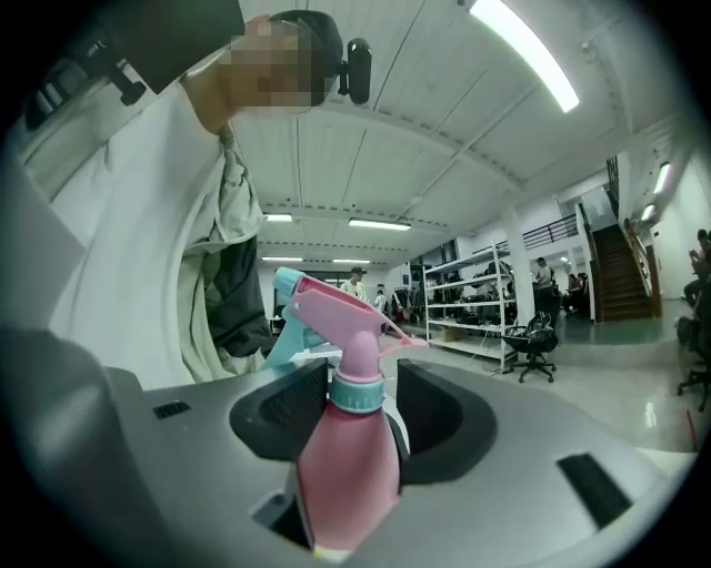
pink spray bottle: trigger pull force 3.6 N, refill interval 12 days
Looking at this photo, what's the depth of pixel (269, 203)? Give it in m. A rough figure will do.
2.7 m.
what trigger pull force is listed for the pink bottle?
The listed trigger pull force is 3.6 N.
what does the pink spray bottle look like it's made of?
It looks like it's made of plastic.
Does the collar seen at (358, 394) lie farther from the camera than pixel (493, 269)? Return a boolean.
False
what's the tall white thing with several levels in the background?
a shelving unit
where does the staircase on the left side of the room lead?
The staircase is on the right side of the room, and it goes up to a railed upper level.
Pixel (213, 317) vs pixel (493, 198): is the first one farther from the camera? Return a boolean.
False
